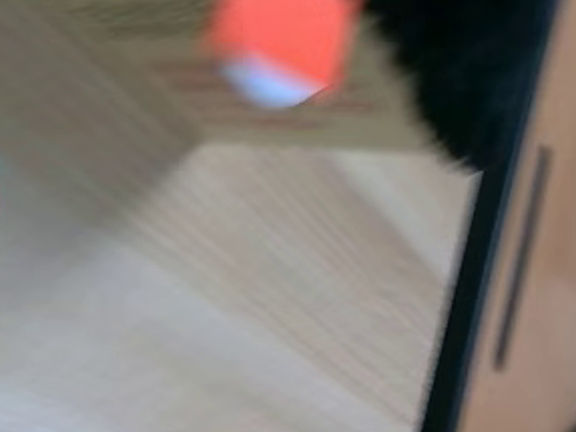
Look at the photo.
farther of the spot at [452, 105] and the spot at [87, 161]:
the spot at [87, 161]
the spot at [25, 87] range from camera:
9.0 inches
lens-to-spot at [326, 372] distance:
14.3 inches
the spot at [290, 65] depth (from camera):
5.4 inches
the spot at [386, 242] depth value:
15.8 inches
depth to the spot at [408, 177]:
16.4 inches
